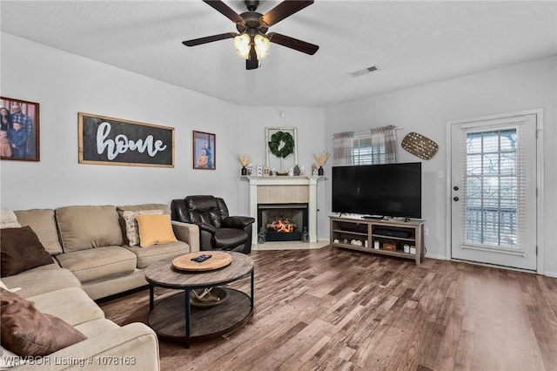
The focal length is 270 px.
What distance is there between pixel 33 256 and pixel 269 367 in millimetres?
2108

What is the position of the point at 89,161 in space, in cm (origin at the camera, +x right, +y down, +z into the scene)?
(-232, -29, 332)

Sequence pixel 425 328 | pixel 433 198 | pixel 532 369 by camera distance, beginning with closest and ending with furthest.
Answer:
pixel 532 369
pixel 425 328
pixel 433 198

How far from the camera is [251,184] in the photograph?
5.15m

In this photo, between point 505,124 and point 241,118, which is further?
point 241,118

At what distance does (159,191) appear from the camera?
4051 millimetres

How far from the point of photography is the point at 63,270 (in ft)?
7.30

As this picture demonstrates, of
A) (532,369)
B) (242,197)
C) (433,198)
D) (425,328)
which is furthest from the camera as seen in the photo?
(242,197)

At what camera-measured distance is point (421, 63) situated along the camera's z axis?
11.3ft

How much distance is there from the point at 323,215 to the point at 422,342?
351cm

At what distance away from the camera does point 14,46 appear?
9.09 feet

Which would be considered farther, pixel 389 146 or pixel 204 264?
pixel 389 146

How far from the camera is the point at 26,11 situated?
240 centimetres

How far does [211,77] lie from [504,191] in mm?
4298

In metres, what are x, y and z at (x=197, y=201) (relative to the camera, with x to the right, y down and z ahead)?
(-1.27, 0.25, 4.29)

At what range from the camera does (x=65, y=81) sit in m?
3.13

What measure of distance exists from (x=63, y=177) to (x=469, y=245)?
534 centimetres

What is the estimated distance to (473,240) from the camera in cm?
384

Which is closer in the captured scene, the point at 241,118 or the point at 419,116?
the point at 419,116

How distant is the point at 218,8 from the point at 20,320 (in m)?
2.03

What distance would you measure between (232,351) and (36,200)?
2.71 metres

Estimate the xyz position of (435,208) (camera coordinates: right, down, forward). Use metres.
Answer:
(2.41, 0.35, 4.16)

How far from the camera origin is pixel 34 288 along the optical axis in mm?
1858
